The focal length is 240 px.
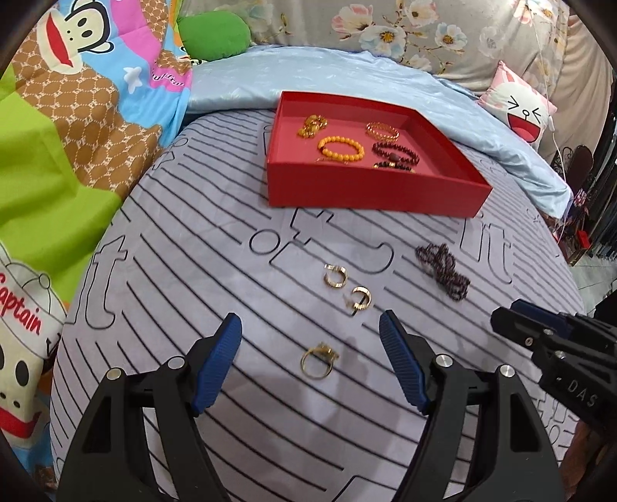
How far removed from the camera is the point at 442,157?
0.961 feet

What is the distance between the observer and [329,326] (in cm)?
15.9

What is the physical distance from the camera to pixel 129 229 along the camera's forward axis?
0.19m

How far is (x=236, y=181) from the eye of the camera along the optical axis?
9.59 inches

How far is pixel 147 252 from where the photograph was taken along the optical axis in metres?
0.18

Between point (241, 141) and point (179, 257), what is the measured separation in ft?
0.66

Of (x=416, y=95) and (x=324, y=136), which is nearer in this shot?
(x=324, y=136)

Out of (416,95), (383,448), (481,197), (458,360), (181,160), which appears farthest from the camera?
(416,95)

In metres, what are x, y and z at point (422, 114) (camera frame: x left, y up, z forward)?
(-0.230, 0.275, 0.380)

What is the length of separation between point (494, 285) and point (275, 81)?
1.688ft

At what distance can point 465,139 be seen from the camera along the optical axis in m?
0.39

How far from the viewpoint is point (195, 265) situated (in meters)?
0.18

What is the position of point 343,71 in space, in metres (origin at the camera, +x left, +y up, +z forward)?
(-0.102, 0.519, 0.539)

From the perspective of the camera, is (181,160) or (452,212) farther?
(181,160)

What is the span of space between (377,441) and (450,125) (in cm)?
53.4

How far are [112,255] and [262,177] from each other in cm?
18.1

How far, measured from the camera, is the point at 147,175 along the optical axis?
0.807ft

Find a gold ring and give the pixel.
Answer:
[318, 361]
